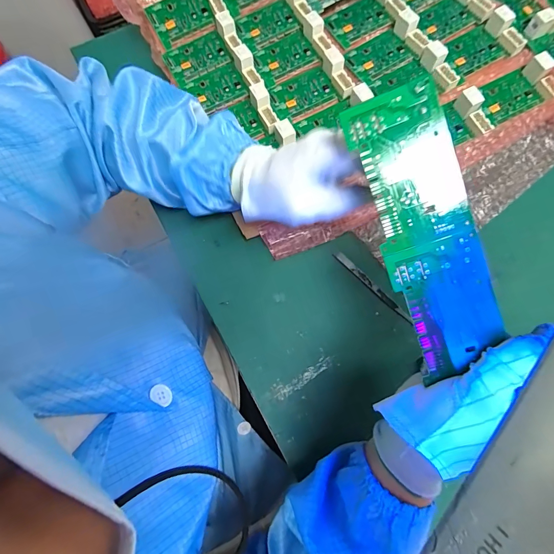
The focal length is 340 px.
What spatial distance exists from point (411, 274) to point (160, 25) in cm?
44.3

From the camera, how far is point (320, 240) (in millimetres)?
374

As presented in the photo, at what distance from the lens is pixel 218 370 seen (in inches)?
18.59

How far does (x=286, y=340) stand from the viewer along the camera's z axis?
1.176 ft

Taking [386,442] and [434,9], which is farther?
[434,9]

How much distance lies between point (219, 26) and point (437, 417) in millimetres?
473

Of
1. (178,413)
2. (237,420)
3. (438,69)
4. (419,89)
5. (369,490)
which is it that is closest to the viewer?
(419,89)

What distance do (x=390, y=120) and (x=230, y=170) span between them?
0.141m

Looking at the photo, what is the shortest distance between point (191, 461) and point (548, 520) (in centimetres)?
24.2

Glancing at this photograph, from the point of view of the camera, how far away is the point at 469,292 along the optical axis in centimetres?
22.3

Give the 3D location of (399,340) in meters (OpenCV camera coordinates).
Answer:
(0.132, 0.068, 0.360)

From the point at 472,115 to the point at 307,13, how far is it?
23.8 cm

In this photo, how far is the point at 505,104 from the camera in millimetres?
397

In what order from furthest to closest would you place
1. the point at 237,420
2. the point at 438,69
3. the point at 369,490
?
the point at 237,420, the point at 438,69, the point at 369,490

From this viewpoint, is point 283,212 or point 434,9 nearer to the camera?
point 283,212

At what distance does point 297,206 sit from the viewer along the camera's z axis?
276mm

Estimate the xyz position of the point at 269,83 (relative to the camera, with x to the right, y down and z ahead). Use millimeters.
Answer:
(-10, -236, 410)

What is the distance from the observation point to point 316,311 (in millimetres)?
363

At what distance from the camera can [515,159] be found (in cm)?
40.2

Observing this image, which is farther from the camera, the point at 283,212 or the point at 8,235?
the point at 283,212

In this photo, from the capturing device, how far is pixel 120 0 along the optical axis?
0.403 metres

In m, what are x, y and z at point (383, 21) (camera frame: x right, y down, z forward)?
(0.137, -0.327, 0.431)

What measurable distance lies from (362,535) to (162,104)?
39.2 centimetres
